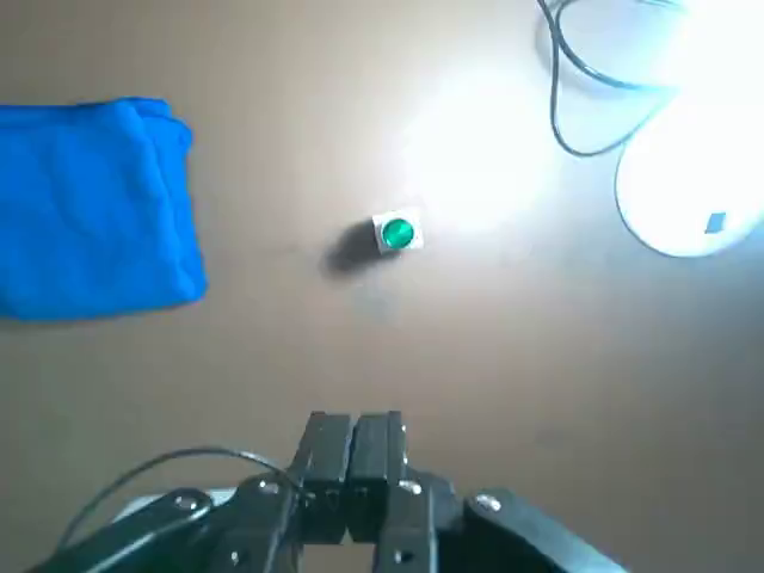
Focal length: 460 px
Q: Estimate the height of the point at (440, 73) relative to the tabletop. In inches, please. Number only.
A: 0.0
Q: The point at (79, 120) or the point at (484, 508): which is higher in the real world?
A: point at (484, 508)
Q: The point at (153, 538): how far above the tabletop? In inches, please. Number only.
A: 13.7
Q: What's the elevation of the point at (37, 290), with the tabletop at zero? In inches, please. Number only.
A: 1.2
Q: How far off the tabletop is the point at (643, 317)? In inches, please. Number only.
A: 0.0
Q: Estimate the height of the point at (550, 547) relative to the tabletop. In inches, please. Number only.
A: 13.8
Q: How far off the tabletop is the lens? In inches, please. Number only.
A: 16.7
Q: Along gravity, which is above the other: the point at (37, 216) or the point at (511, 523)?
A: point at (511, 523)
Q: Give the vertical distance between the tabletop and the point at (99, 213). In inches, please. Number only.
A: 1.2
